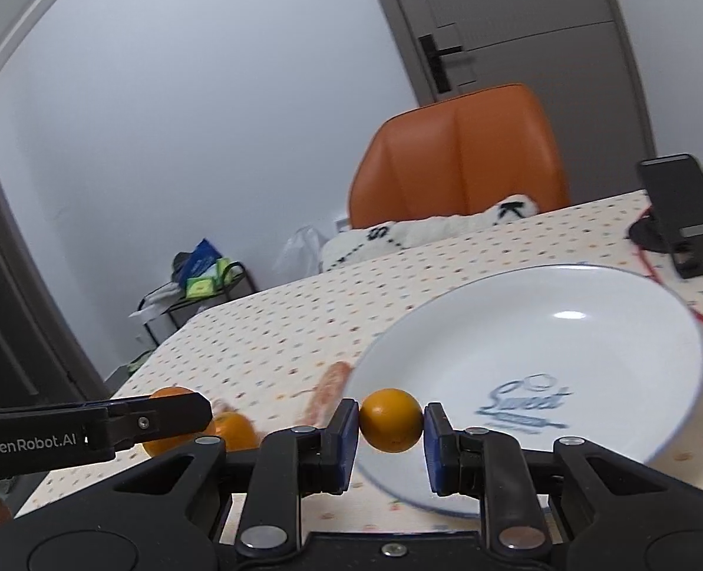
Compare the depth of the small orange at x=390, y=419 and the point at x=687, y=49; which is closer to the camera?
The small orange at x=390, y=419.
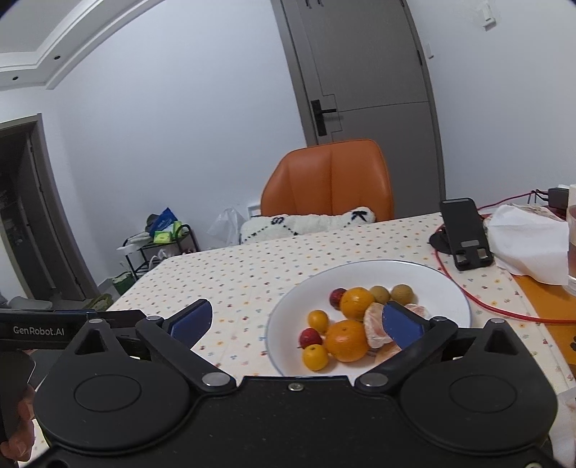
Compare the depth of the orange chair at x=329, y=179 and the point at x=484, y=271; which is closer to the camera?
The point at x=484, y=271.
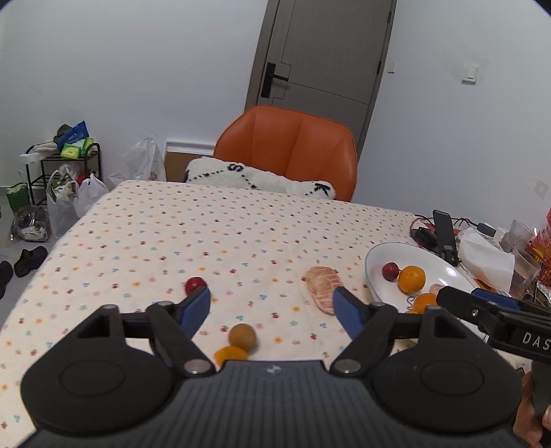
Compare the depth of the brown round fruit at x=242, y=337 and the white cushion at x=261, y=177; which is closer to the camera?
The brown round fruit.
